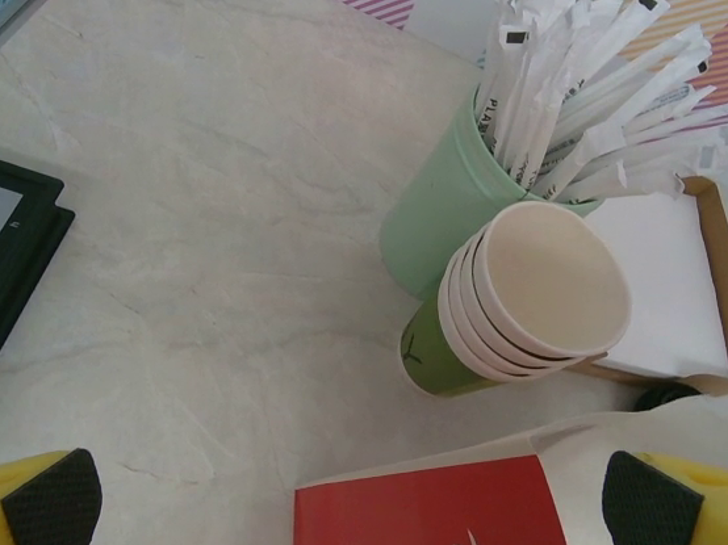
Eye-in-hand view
How far does the surface at (71, 536) lie from the point of view of this shot?
A. 13.2 inches
B. 3.3 inches
C. 1.6 inches
D. 6.6 inches
-> B
how far behind the surface at (104, 422), depth-wise, is the surface at (206, 0)?
A. 3.8 inches
B. 7.1 inches
-> B
How much farther than the surface at (564, 54) is the surface at (607, 33) from the camera?
A. 1.4 inches
B. 3.0 inches
-> B
I want to know how far the surface at (292, 423) is from the camera.
A. 13.7 inches
B. 28.7 inches
-> A
How far into the scene is the surface at (260, 483), counting from the camera?
A. 6.5 inches
B. 3.3 inches
C. 12.8 inches
D. 1.6 inches
-> C
